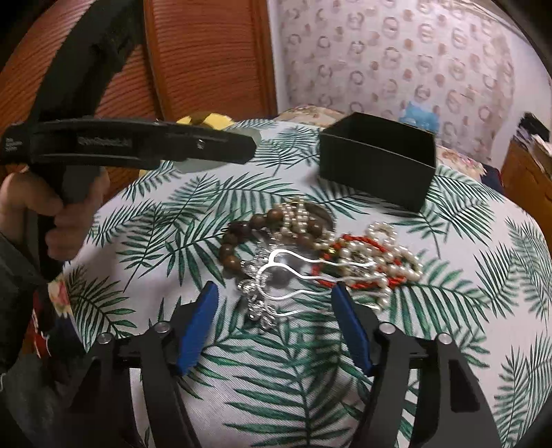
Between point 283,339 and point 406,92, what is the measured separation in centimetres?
214.9

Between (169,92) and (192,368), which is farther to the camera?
(169,92)

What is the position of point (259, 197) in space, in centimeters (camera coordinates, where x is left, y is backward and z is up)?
(1.7, -23.1, 3.9)

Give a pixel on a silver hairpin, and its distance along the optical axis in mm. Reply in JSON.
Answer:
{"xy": [293, 272], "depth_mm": 155}

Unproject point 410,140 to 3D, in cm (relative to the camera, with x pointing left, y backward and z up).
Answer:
(-19.5, -24.1, 13.4)

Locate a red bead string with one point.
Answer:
(366,279)

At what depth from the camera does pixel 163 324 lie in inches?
3.01

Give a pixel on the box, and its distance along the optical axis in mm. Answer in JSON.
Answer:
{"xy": [376, 172], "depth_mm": 194}

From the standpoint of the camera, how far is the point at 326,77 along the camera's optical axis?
1642 mm

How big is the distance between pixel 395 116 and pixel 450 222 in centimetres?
198.2

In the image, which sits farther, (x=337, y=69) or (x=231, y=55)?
(x=337, y=69)

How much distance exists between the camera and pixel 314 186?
0.234 meters

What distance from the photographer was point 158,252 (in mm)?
187

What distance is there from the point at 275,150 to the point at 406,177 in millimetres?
200

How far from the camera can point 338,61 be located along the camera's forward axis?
146.0 cm

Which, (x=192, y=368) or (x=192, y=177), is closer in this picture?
(x=192, y=368)

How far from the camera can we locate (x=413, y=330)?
0.376 ft

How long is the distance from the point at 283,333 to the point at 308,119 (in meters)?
1.287

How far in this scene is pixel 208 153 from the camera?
10.8 centimetres

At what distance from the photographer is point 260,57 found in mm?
982
